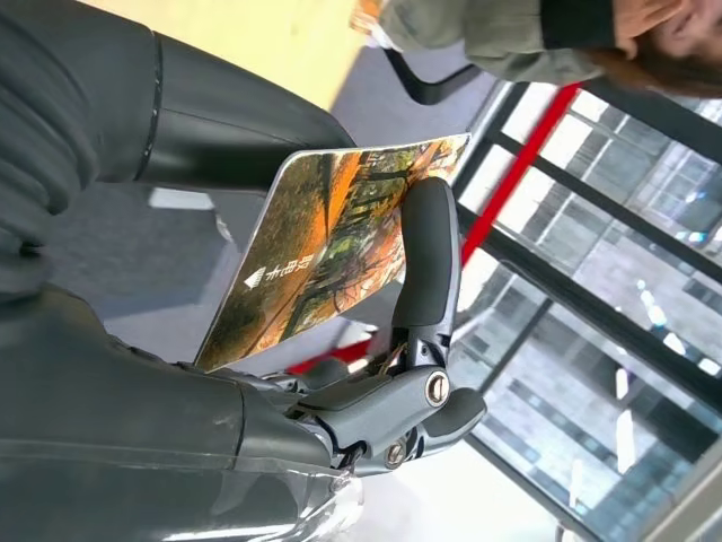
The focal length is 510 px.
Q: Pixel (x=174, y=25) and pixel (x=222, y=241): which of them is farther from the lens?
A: Pixel (x=222, y=241)
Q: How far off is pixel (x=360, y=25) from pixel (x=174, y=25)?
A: About 30.4 centimeters
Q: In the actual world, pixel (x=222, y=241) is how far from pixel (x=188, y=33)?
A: About 198.4 centimeters
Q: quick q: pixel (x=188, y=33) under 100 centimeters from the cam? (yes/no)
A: Yes
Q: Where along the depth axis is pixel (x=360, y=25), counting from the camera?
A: About 73.7 centimeters
